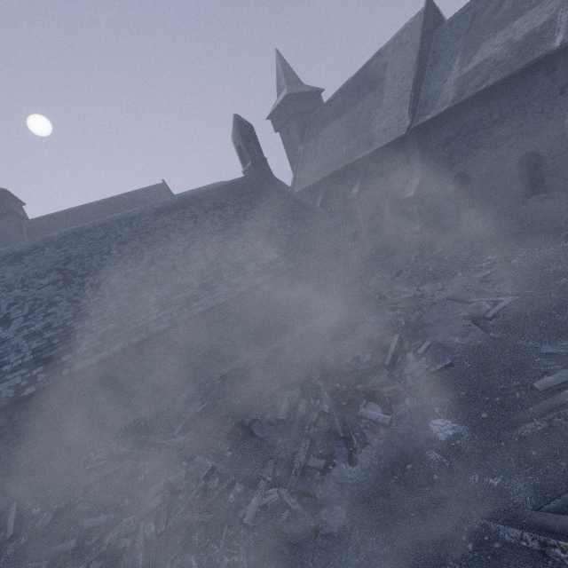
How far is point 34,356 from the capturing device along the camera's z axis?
10.9 metres

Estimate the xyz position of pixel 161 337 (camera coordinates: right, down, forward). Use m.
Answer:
(-5.19, 2.28, 12.07)

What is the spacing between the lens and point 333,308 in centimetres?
1448

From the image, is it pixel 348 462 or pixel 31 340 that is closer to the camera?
pixel 348 462

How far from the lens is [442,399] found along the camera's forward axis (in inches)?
259

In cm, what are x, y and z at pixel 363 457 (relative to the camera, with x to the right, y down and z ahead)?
(168, 366, 600)

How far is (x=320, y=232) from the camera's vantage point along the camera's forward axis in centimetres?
1661

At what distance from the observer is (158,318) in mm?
12289

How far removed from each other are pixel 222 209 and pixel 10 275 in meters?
10.9

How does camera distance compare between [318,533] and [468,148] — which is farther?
[468,148]

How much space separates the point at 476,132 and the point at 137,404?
63.2 ft

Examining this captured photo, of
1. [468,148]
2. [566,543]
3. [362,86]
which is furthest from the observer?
[362,86]

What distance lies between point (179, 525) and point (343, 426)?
405cm

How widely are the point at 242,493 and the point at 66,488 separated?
6.45 meters

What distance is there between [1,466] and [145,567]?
8.64m

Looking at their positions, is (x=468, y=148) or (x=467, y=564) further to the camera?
(x=468, y=148)

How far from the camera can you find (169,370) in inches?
481

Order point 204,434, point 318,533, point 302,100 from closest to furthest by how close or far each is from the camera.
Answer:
point 318,533 → point 204,434 → point 302,100

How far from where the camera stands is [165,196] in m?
28.6

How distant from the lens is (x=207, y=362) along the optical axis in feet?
42.5

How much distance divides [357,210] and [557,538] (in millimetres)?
18017

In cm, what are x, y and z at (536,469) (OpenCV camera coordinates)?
(392, 288, 441)

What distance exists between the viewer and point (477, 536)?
12.8 ft
